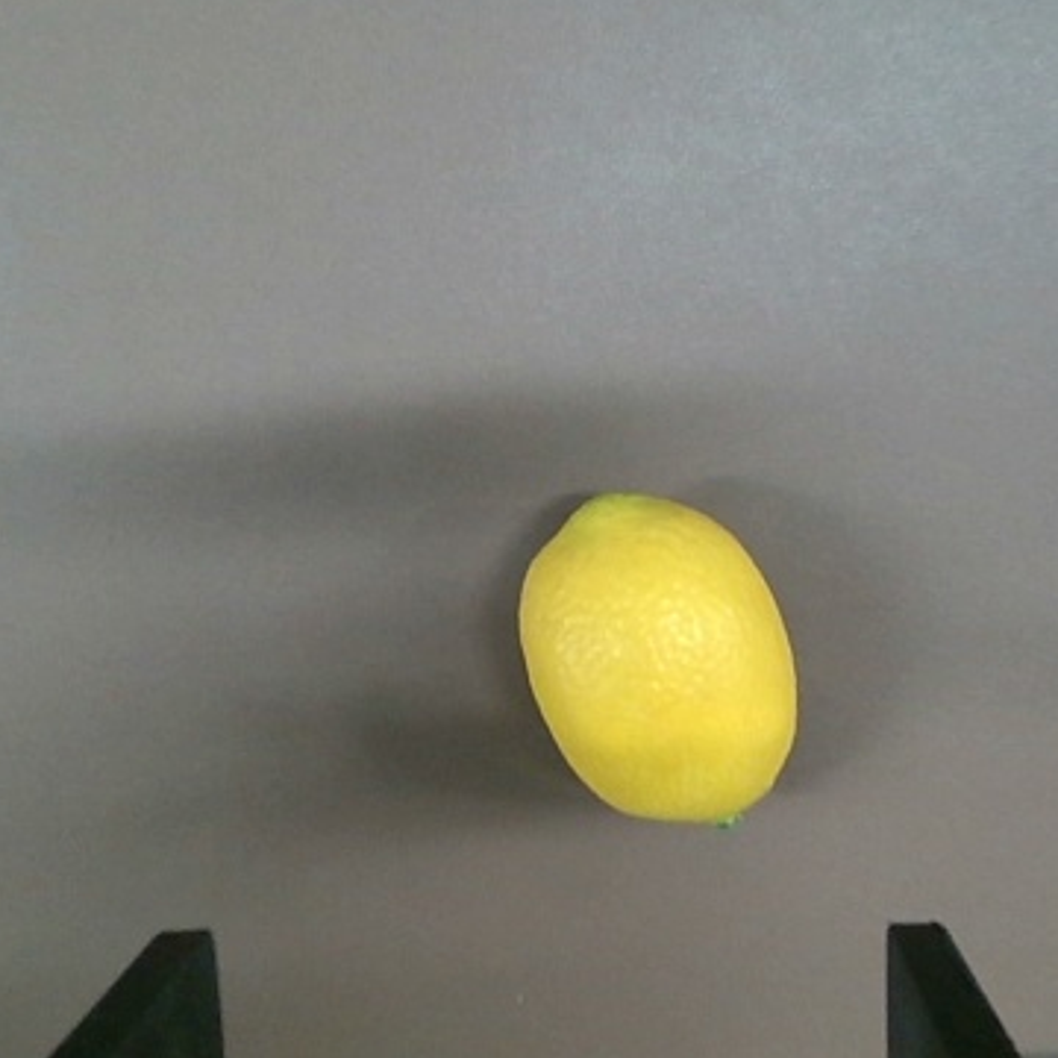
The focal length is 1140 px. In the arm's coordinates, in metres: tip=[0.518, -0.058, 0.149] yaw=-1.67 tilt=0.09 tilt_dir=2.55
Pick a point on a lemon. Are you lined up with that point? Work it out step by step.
Lemon: pixel (653, 633)
Going straight down, the gripper lands at: (598, 694)
Gap right in the image ≈ 0.014 m
Gap up in the image ≈ 0.014 m
Image right, in the arm's axes = (cos(yaw), sin(yaw)) = (cos(-1.67), sin(-1.67)) = (-0.099, -0.995)
Image up, in the arm's axes = (-sin(yaw), cos(yaw)) = (0.995, -0.099)
Move = gap right * image right + gap up * image up = 0.014 * (-0.099, -0.995) + 0.014 * (0.995, -0.099) = (0.013, -0.015) m
Target = tip + move = (0.518, -0.058) + (0.013, -0.015) = (0.531, -0.073) m
Length of the move = sqrt(0.013^2 + (-0.015)^2) = 0.01985 m
Lined up (within 0.02 m)? 0.01985 < 0.02, so yes
